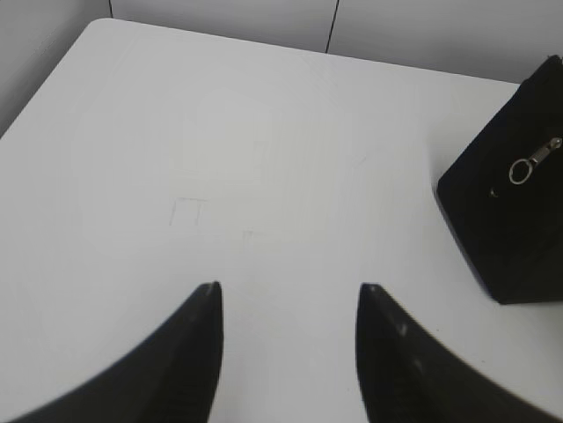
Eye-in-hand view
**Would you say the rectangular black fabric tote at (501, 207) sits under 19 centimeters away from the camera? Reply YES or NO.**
NO.

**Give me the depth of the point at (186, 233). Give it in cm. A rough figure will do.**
39

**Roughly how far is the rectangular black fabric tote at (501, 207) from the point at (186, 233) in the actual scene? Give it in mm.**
276

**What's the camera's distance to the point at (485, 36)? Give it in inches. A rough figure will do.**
27

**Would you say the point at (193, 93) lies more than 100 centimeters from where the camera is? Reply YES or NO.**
NO.

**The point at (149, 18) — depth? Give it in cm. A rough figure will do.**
67

